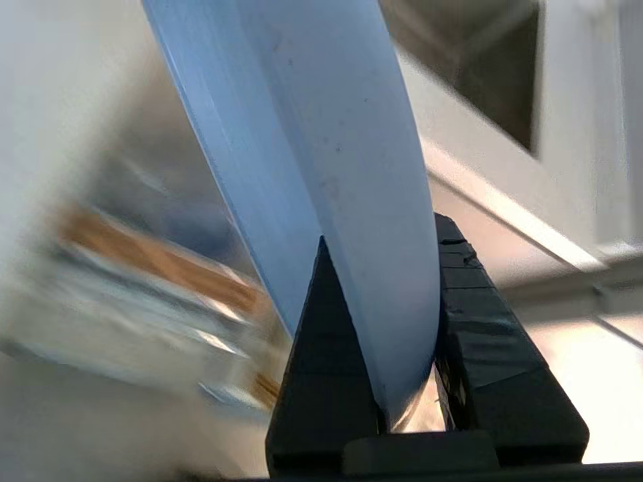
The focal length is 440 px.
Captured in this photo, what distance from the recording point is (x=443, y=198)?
60.5 cm

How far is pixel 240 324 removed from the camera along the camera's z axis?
652mm

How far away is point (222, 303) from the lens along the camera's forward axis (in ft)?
2.10

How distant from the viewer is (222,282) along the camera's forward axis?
2.111ft
